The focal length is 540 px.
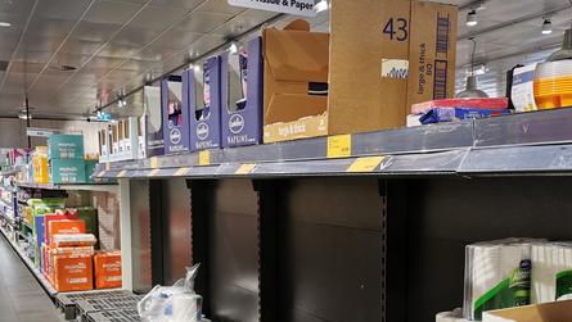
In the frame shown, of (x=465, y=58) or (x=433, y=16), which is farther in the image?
(x=465, y=58)

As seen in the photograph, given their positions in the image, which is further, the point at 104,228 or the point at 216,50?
the point at 216,50

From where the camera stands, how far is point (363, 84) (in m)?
1.39

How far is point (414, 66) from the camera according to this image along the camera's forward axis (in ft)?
4.85

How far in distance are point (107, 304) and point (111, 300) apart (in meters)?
0.15

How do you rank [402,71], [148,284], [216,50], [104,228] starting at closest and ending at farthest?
[402,71] < [148,284] < [104,228] < [216,50]

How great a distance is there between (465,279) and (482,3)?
670cm

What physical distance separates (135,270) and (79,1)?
3896 millimetres

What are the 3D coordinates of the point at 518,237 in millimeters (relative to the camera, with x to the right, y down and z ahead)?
(566, 188, 1304)

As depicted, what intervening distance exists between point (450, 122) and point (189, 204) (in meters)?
2.45

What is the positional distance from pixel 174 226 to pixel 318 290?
1744 millimetres

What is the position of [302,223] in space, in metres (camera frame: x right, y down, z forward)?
(0.07, 0.26, 2.23)

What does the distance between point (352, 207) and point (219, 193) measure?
1.21 metres

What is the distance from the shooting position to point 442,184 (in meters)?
1.57

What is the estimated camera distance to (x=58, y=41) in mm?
8528

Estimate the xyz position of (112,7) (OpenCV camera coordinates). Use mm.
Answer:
(-2222, -1973, 6893)

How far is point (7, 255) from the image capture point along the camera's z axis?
9511mm

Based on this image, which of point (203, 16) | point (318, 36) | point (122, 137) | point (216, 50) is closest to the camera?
point (318, 36)

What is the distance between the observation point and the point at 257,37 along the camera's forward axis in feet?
5.79

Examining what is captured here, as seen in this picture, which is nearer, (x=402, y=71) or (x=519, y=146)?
(x=519, y=146)

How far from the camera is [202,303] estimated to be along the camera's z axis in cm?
309

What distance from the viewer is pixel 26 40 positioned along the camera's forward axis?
8.39 metres

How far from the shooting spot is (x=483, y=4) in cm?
704
